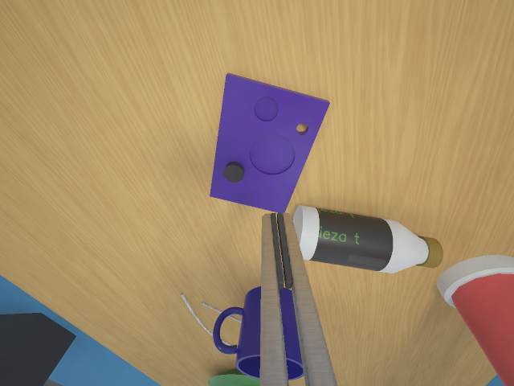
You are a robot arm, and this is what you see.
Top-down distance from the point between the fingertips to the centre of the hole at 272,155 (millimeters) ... 16
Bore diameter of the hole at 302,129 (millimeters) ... 10
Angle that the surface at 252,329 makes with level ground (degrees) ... 89
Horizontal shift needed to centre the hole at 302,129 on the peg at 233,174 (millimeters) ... 71
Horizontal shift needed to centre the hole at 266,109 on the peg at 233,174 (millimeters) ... 63
